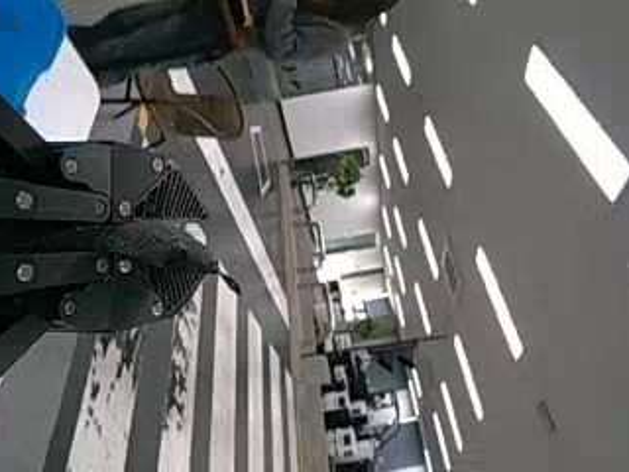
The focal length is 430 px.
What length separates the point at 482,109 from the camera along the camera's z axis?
420.8 centimetres

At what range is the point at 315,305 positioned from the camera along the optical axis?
10.279 metres

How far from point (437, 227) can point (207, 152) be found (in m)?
3.968

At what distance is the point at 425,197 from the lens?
7275mm

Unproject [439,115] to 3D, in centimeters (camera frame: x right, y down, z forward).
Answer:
(174.0, -168.3, 581.7)

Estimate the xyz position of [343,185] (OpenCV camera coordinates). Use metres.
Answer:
(0.678, -1.167, 9.917)

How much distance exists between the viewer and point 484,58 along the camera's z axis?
4004mm

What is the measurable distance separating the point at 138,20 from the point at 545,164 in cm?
278.9

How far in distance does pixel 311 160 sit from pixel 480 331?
6.768m

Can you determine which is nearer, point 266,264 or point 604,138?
point 604,138

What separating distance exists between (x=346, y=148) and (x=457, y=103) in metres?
6.334

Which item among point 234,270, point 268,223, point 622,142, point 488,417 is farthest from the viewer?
point 268,223

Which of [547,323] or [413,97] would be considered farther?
[413,97]

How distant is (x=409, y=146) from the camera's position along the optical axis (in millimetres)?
7851

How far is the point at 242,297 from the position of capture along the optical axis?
4.585 m

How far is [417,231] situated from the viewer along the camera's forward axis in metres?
8.354

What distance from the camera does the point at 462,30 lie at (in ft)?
14.605

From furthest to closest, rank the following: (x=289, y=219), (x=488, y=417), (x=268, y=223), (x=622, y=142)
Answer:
1. (x=289, y=219)
2. (x=268, y=223)
3. (x=488, y=417)
4. (x=622, y=142)

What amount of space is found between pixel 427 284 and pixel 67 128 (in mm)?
8066

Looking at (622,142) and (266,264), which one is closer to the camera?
(622,142)

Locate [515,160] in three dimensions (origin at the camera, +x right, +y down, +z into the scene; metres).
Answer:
(1.753, -0.659, 3.588)

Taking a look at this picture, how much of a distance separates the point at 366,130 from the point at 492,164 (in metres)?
7.197

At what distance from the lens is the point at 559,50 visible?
2666 millimetres
